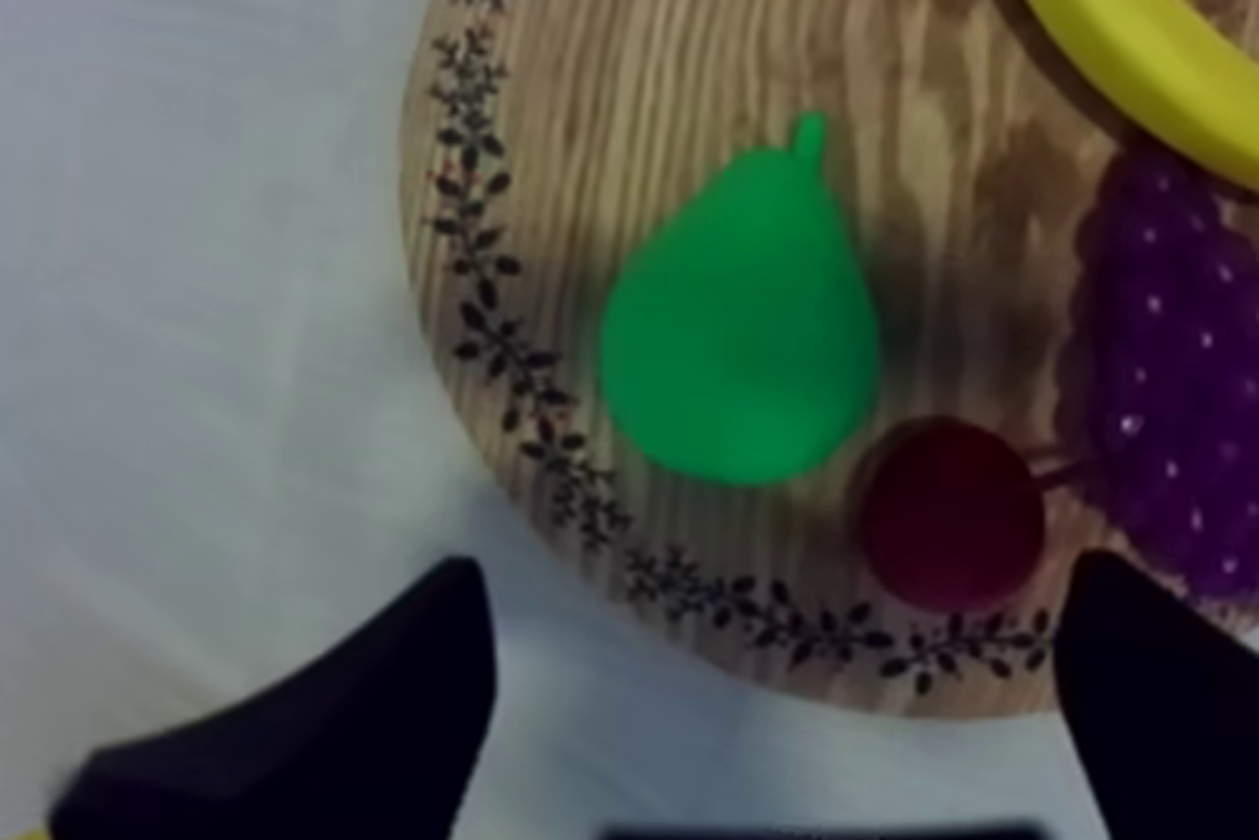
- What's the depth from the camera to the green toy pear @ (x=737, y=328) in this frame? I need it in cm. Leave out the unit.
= 22.4
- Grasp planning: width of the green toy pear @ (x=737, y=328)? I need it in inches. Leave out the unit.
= 2.5
